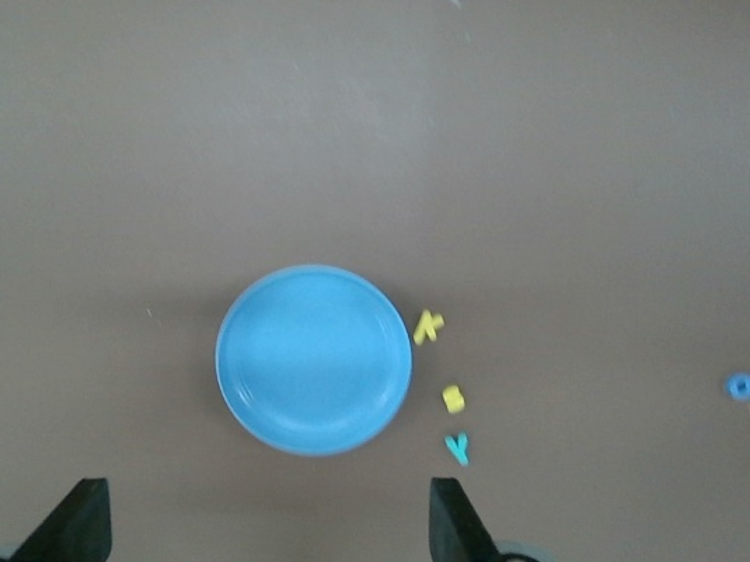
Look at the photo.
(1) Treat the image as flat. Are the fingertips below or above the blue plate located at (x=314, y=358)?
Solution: below
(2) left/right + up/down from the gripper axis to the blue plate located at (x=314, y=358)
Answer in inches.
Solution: 0.7in to the right / 2.0in down
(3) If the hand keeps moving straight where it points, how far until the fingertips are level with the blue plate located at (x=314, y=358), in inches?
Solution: 16.0in
